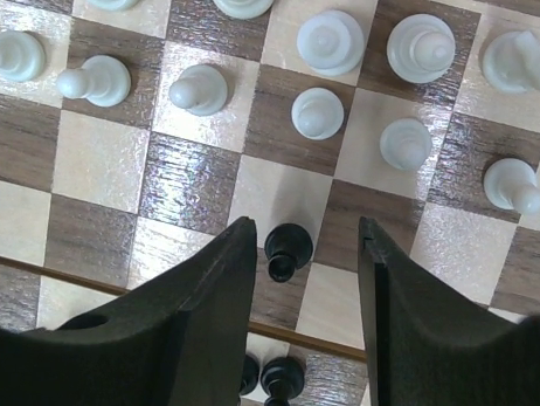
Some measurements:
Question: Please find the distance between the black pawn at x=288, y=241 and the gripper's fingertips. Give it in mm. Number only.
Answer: 14

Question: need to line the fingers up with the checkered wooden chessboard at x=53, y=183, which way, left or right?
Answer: left

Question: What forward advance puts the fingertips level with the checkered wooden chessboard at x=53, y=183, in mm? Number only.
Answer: 23

